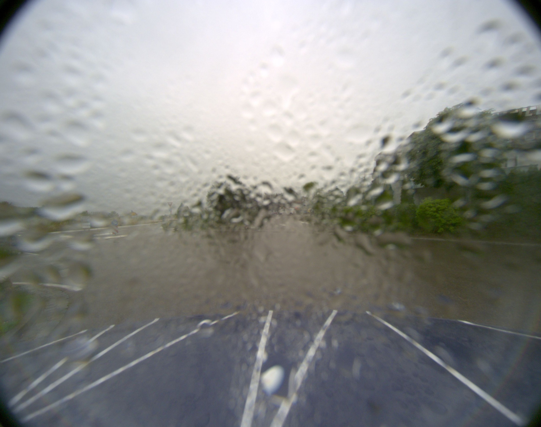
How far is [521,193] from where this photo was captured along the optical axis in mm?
7356

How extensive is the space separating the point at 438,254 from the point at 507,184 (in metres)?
3.72

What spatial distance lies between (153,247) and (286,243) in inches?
322

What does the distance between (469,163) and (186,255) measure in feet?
51.6

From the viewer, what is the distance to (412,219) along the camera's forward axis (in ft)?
36.0

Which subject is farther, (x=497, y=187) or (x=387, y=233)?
(x=387, y=233)

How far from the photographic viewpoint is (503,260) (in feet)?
25.2

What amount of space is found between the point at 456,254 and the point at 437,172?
5.70 metres

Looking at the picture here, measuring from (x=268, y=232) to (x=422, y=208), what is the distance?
395 inches

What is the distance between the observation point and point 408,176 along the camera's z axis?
14.2m

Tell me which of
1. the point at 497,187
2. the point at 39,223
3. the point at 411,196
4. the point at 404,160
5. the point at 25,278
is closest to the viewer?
the point at 25,278

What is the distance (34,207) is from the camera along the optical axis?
3732cm

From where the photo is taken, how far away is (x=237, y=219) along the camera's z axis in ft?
87.0

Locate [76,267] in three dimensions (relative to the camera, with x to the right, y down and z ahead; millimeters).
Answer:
(-8120, 2153, 7922)

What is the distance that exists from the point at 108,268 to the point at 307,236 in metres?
9.76

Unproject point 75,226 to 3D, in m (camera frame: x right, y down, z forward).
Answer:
(-29.88, 1.73, 29.00)

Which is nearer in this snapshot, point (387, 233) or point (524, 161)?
point (387, 233)

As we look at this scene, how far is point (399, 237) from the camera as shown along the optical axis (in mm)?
10099

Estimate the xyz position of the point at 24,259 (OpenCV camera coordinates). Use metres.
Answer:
(-13.97, 2.47, 10.75)

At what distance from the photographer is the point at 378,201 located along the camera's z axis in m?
23.5

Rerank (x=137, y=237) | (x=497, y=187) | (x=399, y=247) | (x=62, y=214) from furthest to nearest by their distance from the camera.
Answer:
(x=62, y=214)
(x=137, y=237)
(x=399, y=247)
(x=497, y=187)

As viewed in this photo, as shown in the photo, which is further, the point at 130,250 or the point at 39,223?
the point at 39,223

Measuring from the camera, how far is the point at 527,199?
7234 millimetres
